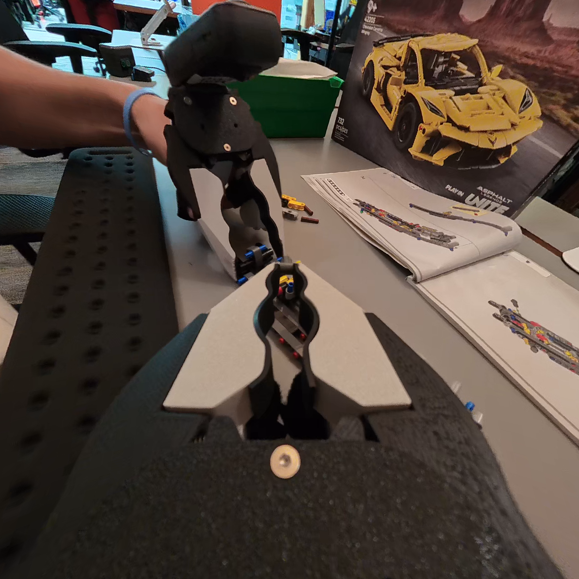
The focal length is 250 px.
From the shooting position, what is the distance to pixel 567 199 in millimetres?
1714

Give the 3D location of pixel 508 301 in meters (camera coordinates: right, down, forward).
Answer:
(0.235, 0.014, 0.266)

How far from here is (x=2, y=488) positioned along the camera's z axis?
113 millimetres

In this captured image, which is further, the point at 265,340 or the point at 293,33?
the point at 293,33

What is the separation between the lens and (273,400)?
0.173m

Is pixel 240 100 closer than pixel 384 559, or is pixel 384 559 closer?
pixel 384 559

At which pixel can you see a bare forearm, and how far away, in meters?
(59,111), 0.264 meters

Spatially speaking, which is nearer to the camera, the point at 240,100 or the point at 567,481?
the point at 567,481

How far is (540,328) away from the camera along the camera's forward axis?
24.7 cm

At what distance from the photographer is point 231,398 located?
0.214 ft

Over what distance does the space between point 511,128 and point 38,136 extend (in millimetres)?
577

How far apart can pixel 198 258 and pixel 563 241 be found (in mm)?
532

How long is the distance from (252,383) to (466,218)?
40.0 cm

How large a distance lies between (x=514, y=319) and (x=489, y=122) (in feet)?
0.916

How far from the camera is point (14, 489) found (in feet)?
0.371

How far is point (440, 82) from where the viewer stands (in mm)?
370

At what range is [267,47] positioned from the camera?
0.151 m

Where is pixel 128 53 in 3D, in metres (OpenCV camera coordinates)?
(-0.430, -0.628, 0.663)
